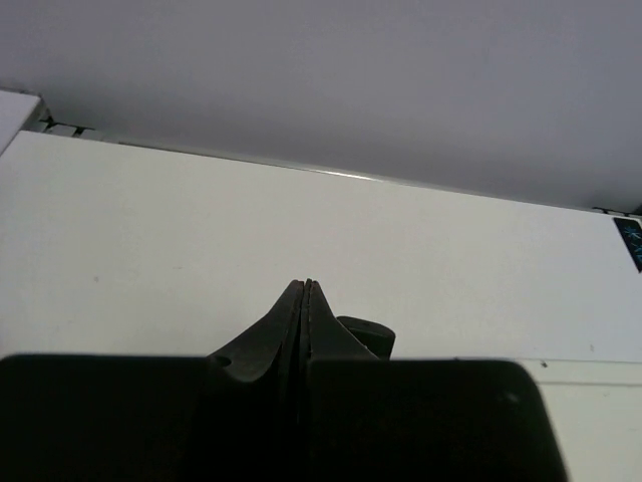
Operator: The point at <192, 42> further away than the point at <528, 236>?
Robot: nope
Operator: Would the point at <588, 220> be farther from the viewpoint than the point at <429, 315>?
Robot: yep
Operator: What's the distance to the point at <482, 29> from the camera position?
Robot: about 34.3 cm
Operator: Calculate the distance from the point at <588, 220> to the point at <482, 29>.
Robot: about 25.7 cm
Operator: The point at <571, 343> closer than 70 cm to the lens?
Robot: yep
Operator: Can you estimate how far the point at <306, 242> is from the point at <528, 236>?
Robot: about 24.3 cm
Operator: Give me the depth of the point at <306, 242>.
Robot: about 37.1 cm
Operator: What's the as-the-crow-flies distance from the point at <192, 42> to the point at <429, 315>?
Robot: about 33.4 cm
